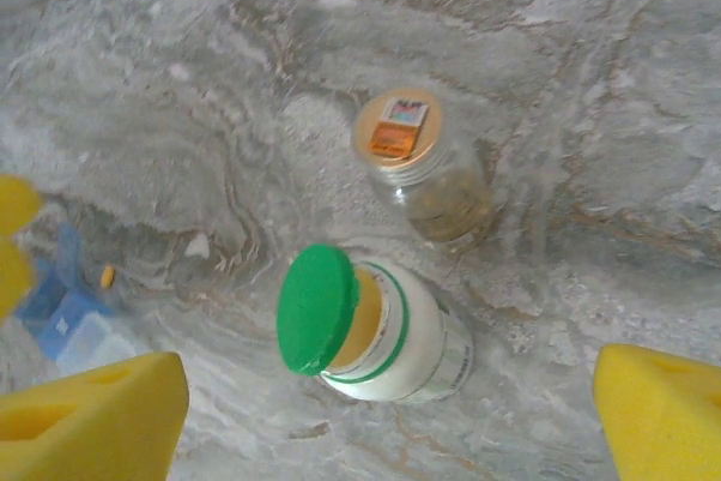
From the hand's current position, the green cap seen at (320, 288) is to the left.
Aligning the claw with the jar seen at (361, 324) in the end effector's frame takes 0.8cm to the left and 2.2cm down.
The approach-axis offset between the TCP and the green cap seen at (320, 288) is 4.7cm.
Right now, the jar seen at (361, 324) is 4.6cm from the gripper tips.
